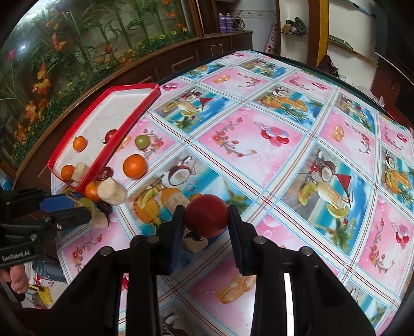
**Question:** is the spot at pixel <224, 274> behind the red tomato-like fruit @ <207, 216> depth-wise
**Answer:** yes

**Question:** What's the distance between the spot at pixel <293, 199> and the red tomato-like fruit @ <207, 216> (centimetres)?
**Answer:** It comes to 12.0 cm.

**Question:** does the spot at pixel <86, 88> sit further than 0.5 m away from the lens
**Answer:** yes

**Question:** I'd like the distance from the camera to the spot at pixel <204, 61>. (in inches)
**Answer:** Maybe 17.6 in.

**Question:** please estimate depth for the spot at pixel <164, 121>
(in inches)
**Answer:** 11.3 in.

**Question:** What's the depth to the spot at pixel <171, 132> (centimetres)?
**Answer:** Roughly 26.4 cm from the viewpoint.

